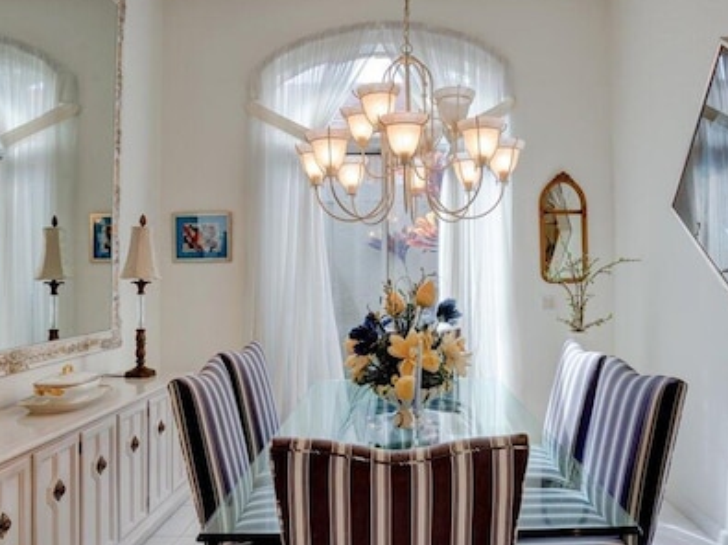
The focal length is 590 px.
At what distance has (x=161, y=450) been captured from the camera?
3.06 m

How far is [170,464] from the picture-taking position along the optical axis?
3185 millimetres

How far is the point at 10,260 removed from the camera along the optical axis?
2505 millimetres

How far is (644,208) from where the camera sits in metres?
3.40

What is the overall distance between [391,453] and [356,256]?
2996 mm

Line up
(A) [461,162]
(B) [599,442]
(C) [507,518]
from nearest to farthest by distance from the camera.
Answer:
(C) [507,518]
(B) [599,442]
(A) [461,162]

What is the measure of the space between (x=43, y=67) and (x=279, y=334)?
1.96m

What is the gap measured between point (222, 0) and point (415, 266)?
224cm

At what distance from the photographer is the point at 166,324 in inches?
161

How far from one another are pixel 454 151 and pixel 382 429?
47.0 inches

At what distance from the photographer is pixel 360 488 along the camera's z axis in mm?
1091

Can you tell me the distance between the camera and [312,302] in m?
3.92

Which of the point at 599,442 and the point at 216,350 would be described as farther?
the point at 216,350

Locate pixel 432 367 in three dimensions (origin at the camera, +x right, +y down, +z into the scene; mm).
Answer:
(231, 318, 1929)

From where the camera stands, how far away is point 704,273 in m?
2.69

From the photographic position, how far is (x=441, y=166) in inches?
140

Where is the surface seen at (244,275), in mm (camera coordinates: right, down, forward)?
(-798, 23, 4052)

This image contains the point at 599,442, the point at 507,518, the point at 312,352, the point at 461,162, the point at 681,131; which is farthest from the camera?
the point at 312,352

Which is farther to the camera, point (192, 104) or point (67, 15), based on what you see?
point (192, 104)

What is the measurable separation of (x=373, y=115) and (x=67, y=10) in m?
1.81

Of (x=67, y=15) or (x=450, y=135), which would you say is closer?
(x=450, y=135)

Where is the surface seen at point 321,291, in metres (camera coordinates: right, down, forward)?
(-0.27, 0.13, 3.93)

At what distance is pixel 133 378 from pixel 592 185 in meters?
3.09
